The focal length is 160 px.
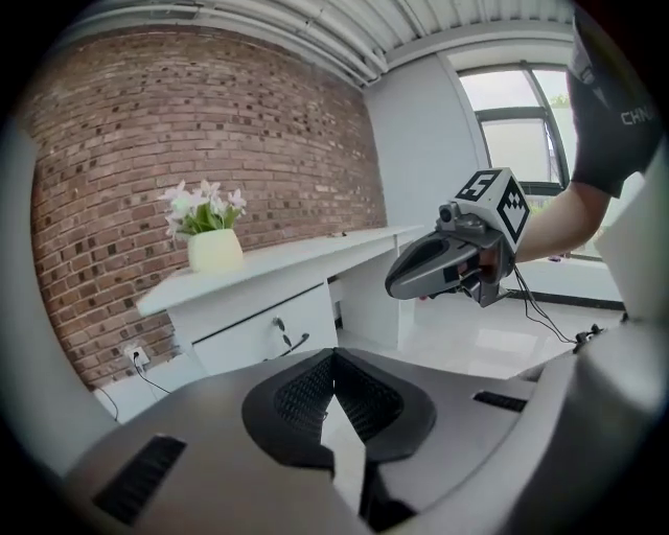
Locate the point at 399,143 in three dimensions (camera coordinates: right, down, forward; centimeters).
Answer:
(75.6, -144.0, 147.4)

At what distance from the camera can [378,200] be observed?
1.72 meters

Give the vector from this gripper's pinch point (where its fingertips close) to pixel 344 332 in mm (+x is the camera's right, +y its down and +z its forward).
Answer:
(72, 461, 1088)

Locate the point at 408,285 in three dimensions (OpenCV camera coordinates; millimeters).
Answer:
(76, 18, 154)

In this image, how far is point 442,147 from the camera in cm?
121.1

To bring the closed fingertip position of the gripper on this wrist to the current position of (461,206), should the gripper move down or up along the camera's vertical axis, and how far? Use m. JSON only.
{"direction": "up", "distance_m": 0.128}

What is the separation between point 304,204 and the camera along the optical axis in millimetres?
1028

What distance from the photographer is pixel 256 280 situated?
277 mm

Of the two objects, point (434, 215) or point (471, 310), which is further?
point (434, 215)

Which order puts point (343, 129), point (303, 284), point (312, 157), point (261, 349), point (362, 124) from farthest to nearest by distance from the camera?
point (362, 124) > point (343, 129) > point (312, 157) > point (303, 284) > point (261, 349)

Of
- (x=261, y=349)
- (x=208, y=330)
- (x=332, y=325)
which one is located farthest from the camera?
(x=332, y=325)

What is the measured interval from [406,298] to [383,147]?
7.060 ft

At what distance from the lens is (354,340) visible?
109.4 centimetres

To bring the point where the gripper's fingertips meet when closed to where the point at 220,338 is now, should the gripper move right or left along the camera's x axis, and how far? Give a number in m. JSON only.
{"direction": "left", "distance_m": 0.205}

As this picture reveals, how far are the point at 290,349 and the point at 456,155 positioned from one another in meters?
2.05

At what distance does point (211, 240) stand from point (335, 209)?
3.506 ft

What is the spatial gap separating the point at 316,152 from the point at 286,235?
0.71 meters

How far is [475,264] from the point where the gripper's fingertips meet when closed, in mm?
164

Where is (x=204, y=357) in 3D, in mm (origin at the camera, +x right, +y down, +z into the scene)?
(-220, 153, 201)

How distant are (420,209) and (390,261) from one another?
3.890 feet

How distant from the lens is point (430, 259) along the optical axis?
158 mm

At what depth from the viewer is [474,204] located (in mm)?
132

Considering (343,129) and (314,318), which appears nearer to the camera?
(314,318)

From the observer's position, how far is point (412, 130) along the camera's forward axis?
1.33m

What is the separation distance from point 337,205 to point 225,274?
3.863 ft

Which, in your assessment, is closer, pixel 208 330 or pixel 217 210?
pixel 208 330

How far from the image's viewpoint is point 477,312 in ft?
3.55
